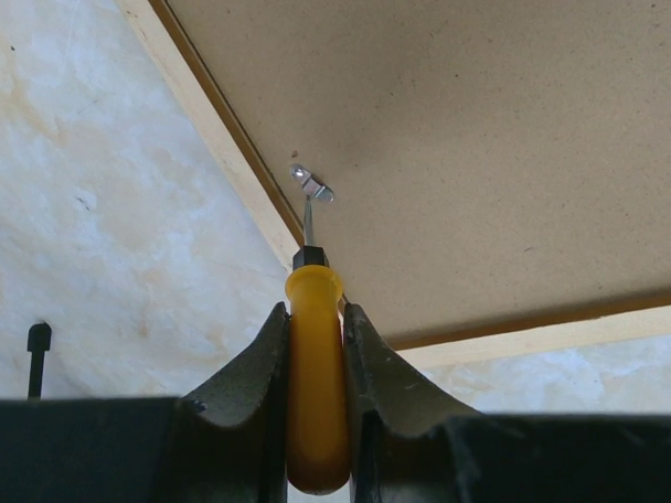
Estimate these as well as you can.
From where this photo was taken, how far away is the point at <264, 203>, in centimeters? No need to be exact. 21 centimeters
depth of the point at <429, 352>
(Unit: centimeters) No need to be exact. 24 centimeters
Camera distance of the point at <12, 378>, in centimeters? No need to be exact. 44 centimeters
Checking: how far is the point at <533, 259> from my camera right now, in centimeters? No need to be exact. 20 centimeters
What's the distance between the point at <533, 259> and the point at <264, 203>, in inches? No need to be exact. 5 inches
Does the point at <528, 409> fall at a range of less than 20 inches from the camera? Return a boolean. True
